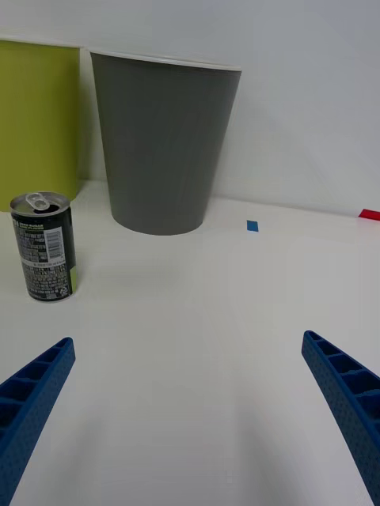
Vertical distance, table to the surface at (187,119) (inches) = 6.6
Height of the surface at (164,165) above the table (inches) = 4.3
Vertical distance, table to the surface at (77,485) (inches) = 0.0
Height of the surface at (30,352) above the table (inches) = 0.0
